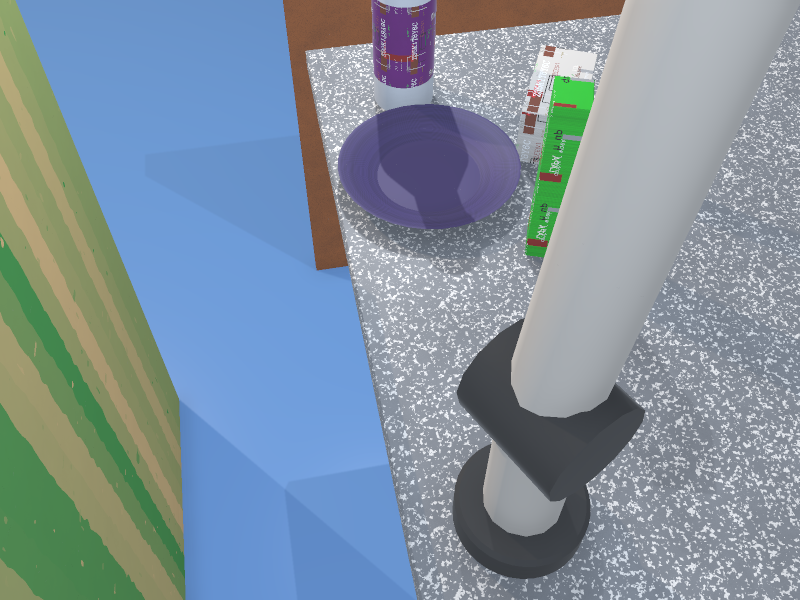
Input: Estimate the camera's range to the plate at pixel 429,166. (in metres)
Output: 0.96 meters
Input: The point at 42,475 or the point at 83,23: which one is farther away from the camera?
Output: The point at 83,23
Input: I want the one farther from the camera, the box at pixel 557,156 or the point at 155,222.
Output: The point at 155,222
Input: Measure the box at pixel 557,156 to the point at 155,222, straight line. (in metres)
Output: 1.50 meters
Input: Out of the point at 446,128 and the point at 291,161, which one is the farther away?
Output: The point at 291,161
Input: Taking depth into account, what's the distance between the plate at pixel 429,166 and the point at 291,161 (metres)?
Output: 1.29 meters
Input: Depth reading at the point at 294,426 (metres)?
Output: 1.69 meters
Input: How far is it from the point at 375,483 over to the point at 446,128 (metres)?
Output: 0.85 meters
